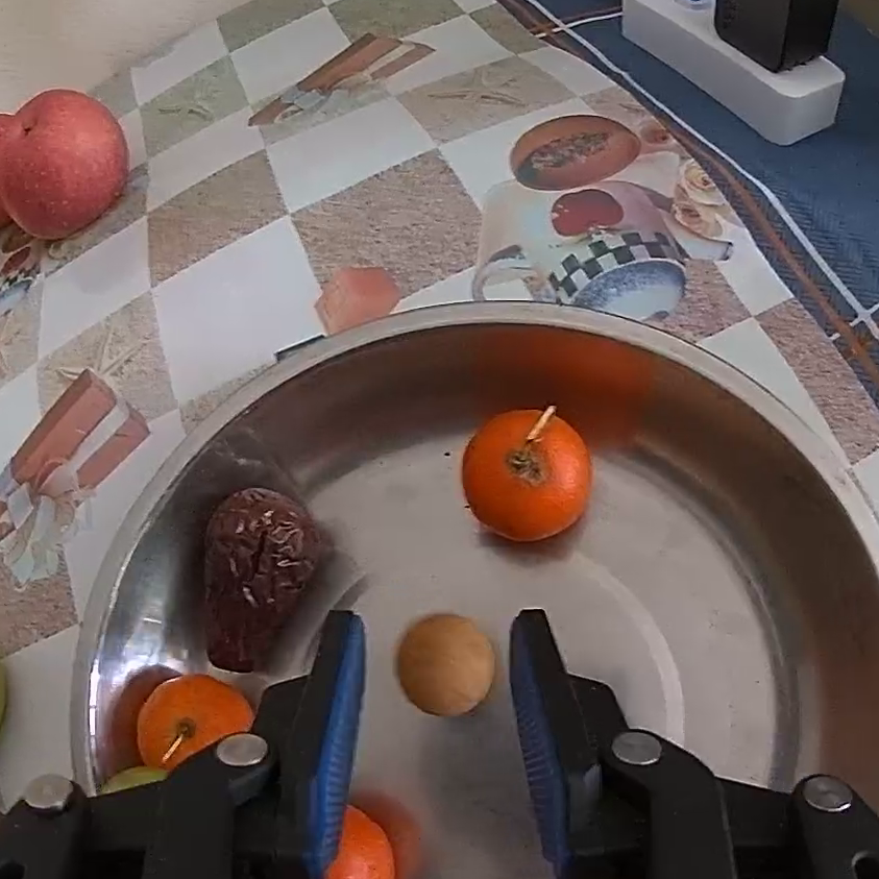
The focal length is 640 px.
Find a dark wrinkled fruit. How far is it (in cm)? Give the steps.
Location: (263, 546)
Edge pixels: (204, 554), (294, 605)
Span in the image = sqrt((294 - 204)**2 + (605 - 554)**2) = 103 px
True span ~ 3.0 cm
Depth = focal length * true span / span in the image = 640 * 3.0 / 103 = 18.6 cm
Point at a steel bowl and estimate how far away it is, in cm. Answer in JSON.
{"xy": [726, 579], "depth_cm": 16.5}
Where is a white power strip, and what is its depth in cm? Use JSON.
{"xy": [668, 15], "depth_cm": 22.8}
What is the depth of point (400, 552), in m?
0.190
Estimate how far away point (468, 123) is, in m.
0.237
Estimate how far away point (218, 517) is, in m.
0.176
